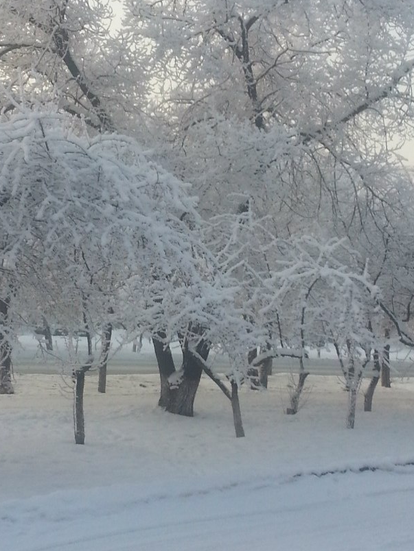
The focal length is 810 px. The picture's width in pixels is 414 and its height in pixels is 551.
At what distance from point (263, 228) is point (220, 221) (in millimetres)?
756

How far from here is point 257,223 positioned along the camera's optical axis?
41.5 ft

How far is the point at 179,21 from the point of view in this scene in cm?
1425

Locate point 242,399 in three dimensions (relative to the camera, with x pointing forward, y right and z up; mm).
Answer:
(18840, 829, -2886)

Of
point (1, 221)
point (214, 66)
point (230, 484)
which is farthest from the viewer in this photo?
point (214, 66)

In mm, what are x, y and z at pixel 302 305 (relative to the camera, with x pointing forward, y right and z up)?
(12684, 1493, -467)

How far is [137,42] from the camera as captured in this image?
50.7ft

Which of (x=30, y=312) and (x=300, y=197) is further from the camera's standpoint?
(x=300, y=197)

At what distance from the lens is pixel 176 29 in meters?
14.1

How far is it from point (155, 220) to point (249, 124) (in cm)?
628

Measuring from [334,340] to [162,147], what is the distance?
177 inches

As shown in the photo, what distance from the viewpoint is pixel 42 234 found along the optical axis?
28.1ft

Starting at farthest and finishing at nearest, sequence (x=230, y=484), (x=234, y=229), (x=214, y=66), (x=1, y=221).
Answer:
(x=214, y=66), (x=234, y=229), (x=230, y=484), (x=1, y=221)

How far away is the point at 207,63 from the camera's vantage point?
14506 millimetres

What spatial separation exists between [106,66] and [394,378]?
18493 millimetres

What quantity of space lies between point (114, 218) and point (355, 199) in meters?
8.36

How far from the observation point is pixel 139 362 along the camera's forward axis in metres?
35.3

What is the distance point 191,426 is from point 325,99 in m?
6.69

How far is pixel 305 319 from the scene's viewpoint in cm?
1330

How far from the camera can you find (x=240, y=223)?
13.1 meters

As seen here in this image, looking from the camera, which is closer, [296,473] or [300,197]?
[296,473]

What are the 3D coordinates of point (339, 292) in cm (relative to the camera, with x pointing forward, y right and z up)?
(1216, 198, -25)

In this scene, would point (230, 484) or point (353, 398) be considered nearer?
point (230, 484)
